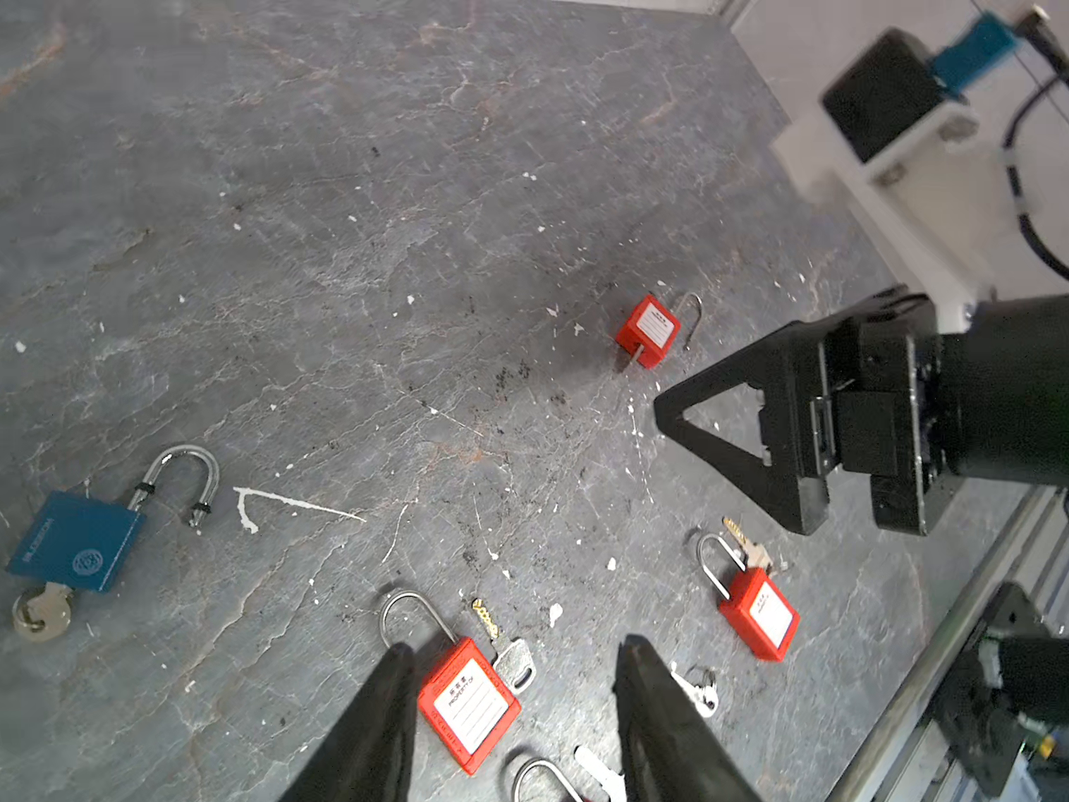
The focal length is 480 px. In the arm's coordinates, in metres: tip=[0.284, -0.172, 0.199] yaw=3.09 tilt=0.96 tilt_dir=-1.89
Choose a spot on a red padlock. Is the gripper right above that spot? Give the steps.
Red padlock: pixel (468, 707)
Going straight down, the gripper lands at: (388, 657)
Gap right in the image ≈ 0.040 m
Gap up in the image ≈ -0.022 m
Image right, in the arm's axes = (cos(yaw), sin(yaw)) = (cos(3.09), sin(3.09)) = (-0.999, 0.052)
Image up, in the arm's axes = (-sin(yaw), cos(yaw)) = (-0.052, -0.999)
Move = gap right * image right + gap up * image up = 0.040 * (-0.999, 0.052) + (-0.022) * (-0.052, -0.999) = (-0.039, 0.024) m
New position = tip + move = (0.284, -0.172) + (-0.039, 0.024) = (0.245, -0.148) m
Distance to move = sqrt((-0.039)^2 + 0.024^2) = 0.046 m
Lined up (within 0.02 m)? 0.046 >= 0.02, so no
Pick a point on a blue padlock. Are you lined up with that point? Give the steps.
Blue padlock: pixel (82, 533)
Going straight down, the gripper lands at: (388, 657)
Gap right in the image ≈ -0.142 m
Gap up in the image ≈ 0.049 m
Image right, in the arm's axes = (cos(yaw), sin(yaw)) = (cos(3.09), sin(3.09)) = (-0.999, 0.052)
Image up, in the arm's axes = (-sin(yaw), cos(yaw)) = (-0.052, -0.999)
Move = gap right * image right + gap up * image up = -0.142 * (-0.999, 0.052) + 0.049 * (-0.052, -0.999) = (0.139, -0.056) m
New position = tip + move = (0.284, -0.172) + (0.139, -0.056) = (0.423, -0.228) m
Distance to move = sqrt(0.139^2 + (-0.056)^2) = 0.150 m
Lined up (within 0.02 m)? 0.150 >= 0.02, so no
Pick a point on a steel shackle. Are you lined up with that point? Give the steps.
Steel shackle: pixel (402, 594)
Going straight down, the gripper lands at: (388, 657)
Gap right in the image ≈ 0.003 m
Gap up in the image ≈ 0.028 m
Image right, in the arm's axes = (cos(yaw), sin(yaw)) = (cos(3.09), sin(3.09)) = (-0.999, 0.052)
Image up, in the arm's axes = (-sin(yaw), cos(yaw)) = (-0.052, -0.999)
Move = gap right * image right + gap up * image up = 0.003 * (-0.999, 0.052) + 0.028 * (-0.052, -0.999) = (-0.004, -0.028) m
New position = tip + move = (0.284, -0.172) + (-0.004, -0.028) = (0.280, -0.200) m
Distance to move = sqrt((-0.004)^2 + (-0.028)^2) = 0.028 m
Lined up (within 0.02 m)? 0.028 >= 0.02, so no
